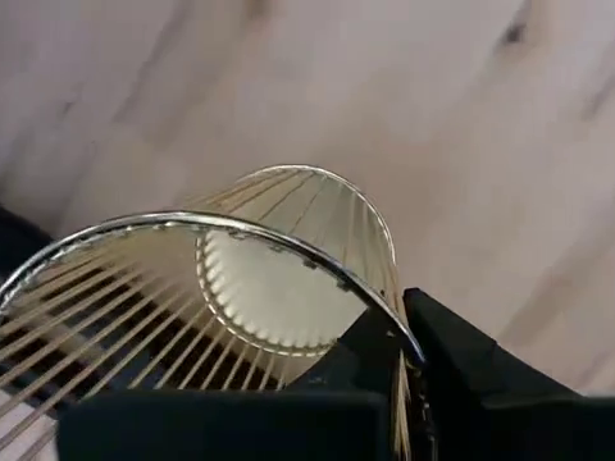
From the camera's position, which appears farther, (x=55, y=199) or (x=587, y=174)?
(x=55, y=199)

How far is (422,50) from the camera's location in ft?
0.601

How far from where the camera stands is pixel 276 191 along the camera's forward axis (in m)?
0.205

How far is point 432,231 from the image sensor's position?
19.9 cm

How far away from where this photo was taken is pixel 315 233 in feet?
0.669

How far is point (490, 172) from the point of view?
0.189m

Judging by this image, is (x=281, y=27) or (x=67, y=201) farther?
(x=67, y=201)

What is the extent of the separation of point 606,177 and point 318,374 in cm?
19.0

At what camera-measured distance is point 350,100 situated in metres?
0.192

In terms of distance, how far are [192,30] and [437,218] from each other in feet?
0.472

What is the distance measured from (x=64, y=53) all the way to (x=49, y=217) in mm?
81

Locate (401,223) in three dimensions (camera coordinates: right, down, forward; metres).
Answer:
(0.046, -0.003, 0.200)

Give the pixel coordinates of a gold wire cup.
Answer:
(205, 325)

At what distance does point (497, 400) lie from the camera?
1.79 inches

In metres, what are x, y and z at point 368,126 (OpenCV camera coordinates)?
(0.029, -0.049, 0.193)

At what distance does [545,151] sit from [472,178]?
1.41 inches

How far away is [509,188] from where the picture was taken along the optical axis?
0.621ft
